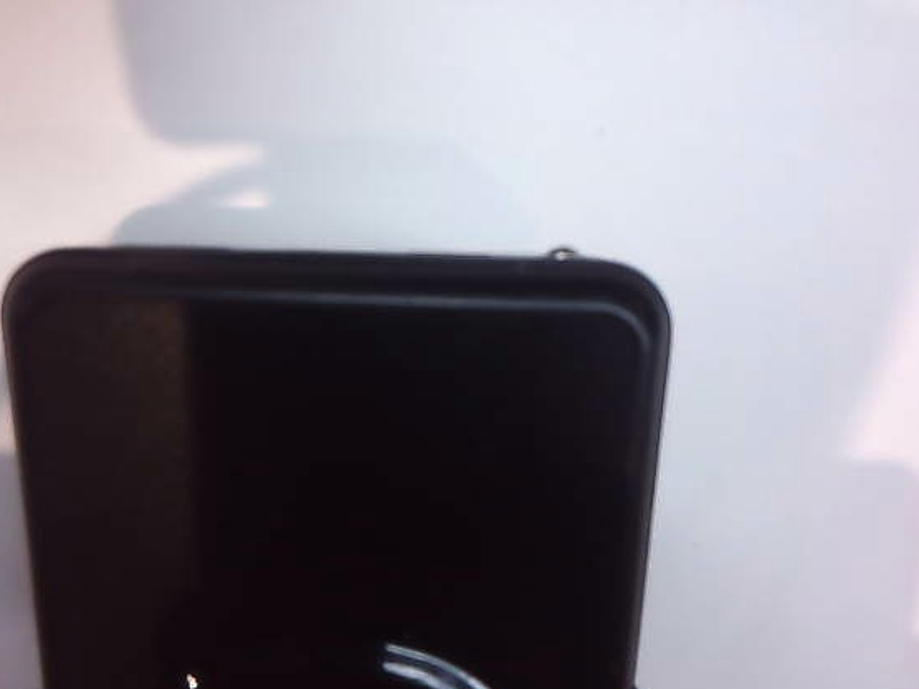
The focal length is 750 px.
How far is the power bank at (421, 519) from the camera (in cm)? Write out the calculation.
True size ~ 6.6 cm
Edges: (27, 519), (650, 519)
Size in pixels = 650 - 27 = 623 px
Distance = focal length * true size / size in pixels = 750 * 6.6 / 623 = 7.9 cm
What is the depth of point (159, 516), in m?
0.079
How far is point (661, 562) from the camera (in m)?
0.109
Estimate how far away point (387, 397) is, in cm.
7.5
